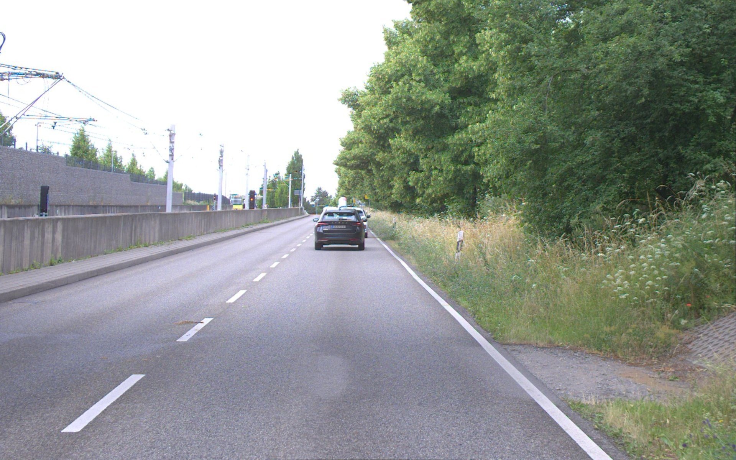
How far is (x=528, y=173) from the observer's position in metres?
21.7

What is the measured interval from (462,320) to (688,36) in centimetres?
553

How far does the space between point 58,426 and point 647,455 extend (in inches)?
158

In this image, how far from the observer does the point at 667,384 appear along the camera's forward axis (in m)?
12.6

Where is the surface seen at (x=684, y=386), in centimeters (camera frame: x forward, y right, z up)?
(1240, 301, -152)

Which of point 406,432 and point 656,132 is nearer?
point 406,432

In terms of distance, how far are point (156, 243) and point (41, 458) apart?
33345 mm

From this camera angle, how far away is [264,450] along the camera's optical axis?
8.26m

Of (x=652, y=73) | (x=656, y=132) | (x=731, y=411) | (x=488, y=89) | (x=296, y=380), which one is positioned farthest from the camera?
(x=488, y=89)

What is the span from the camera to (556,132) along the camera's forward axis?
2042cm

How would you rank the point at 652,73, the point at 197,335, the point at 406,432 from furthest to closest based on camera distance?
the point at 652,73 → the point at 197,335 → the point at 406,432

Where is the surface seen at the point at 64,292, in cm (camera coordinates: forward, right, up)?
(2287, -523, -116)

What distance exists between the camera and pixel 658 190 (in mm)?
20937

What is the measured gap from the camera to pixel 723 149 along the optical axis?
66.9 feet

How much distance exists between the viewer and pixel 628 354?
47.7 ft

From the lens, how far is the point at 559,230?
2192 cm

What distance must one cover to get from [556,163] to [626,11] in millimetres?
2576

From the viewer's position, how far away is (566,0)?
2169cm

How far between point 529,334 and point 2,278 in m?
11.3

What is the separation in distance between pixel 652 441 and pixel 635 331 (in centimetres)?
684

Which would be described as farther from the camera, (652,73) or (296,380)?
(652,73)

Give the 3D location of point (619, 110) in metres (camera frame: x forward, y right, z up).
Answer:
(21.23, 4.10, 1.84)

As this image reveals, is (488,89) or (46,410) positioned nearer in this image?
(46,410)
